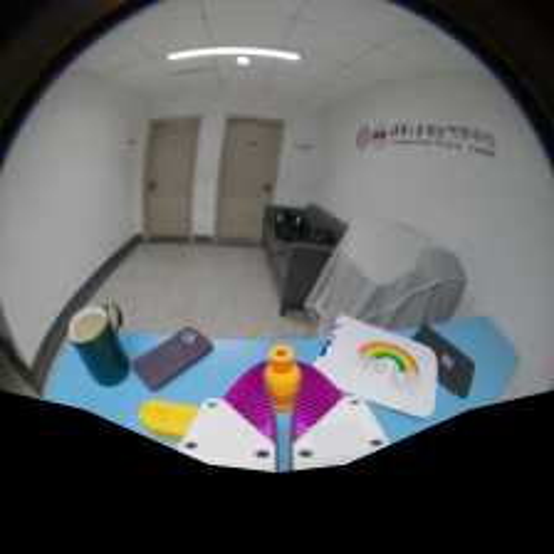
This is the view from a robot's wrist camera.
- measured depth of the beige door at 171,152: 105.7 inches
